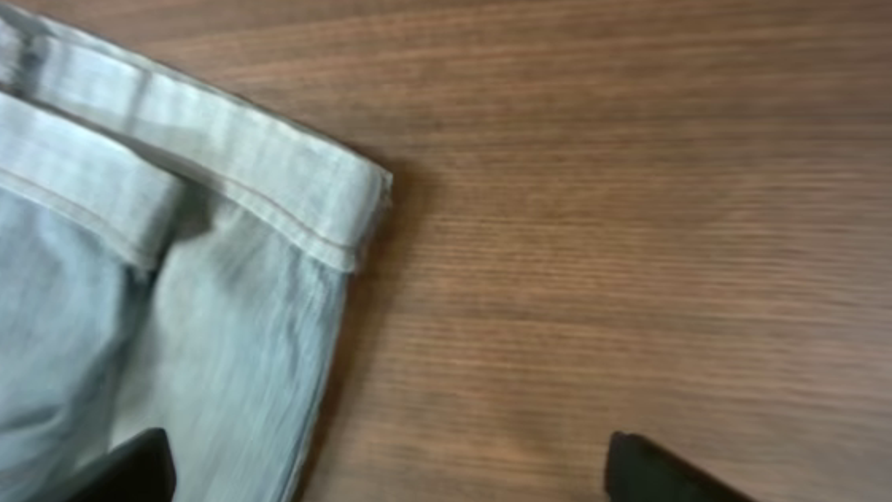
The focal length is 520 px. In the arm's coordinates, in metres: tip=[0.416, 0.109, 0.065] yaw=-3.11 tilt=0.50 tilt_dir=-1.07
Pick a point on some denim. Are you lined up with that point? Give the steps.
Denim: pixel (135, 221)
Spot straight below the gripper: (456, 379)
Error right in the image ~ -0.113 m
Error up in the image ~ 0.053 m
Image right, in the arm's axes = (cos(yaw), sin(yaw)) = (cos(-3.11), sin(-3.11)) = (-1.000, -0.032)
Image up, in the arm's axes = (-sin(yaw), cos(yaw)) = (0.032, -1.000)
Move = error right * image right + error up * image up = -0.113 * (-1.000, -0.032) + 0.053 * (0.032, -1.000) = (0.115, -0.049) m
Target = tip + move = (0.416, 0.109) + (0.115, -0.049) = (0.531, 0.060) m
Distance to move = sqrt(0.115**2 + (-0.049)**2) = 0.125 m
Lined up (within 0.02 m)? 0.125 >= 0.02, so no
